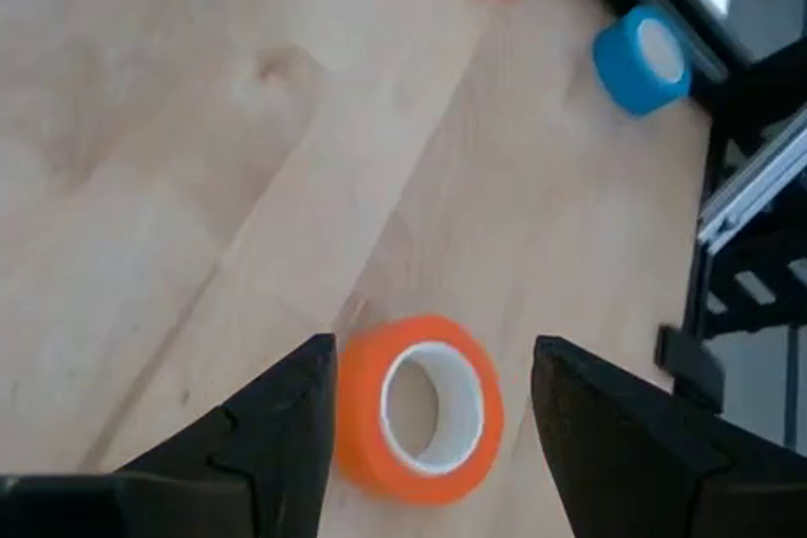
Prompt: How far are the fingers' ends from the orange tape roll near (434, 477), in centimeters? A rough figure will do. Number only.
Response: 9

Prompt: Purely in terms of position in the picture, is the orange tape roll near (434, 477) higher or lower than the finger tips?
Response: lower

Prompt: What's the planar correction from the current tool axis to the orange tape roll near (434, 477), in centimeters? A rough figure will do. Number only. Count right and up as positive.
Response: (1, -7)

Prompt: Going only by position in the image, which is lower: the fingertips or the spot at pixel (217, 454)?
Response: the spot at pixel (217, 454)

